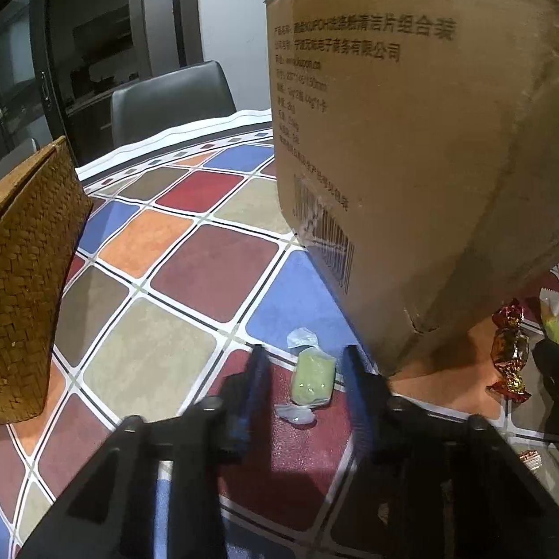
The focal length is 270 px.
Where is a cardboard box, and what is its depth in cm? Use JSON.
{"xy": [451, 128], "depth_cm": 4.2}
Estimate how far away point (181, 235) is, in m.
0.188
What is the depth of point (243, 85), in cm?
92.6
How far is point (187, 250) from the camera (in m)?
0.178
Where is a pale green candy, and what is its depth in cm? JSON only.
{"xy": [313, 378], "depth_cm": 11.3}
